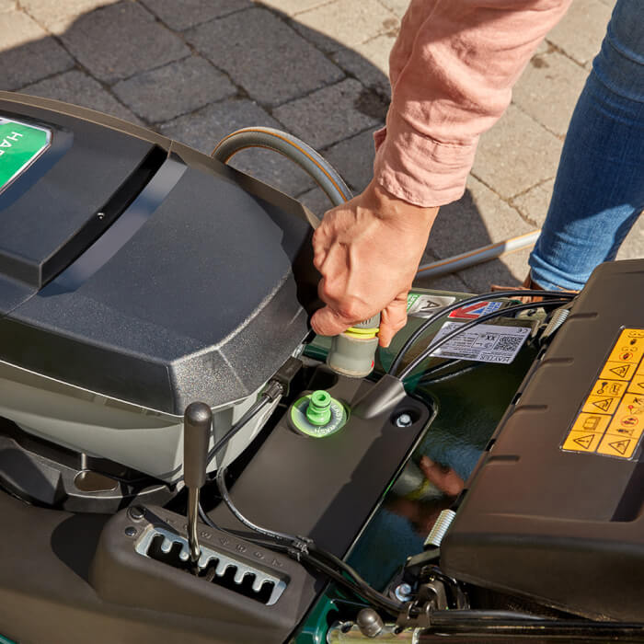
Question: Which has more distance from the camera: the control lever or the green hose fitting near x=317, y=414?
Answer: The green hose fitting.

Question: Which has more distance from the camera: the spot at x=106, y=181 or the spot at x=635, y=69?
Answer: The spot at x=635, y=69.

Question: Between the green hose fitting near x=317, y=414 and the control lever near x=194, y=465, how far is it, in mm?
Answer: 226 millimeters.

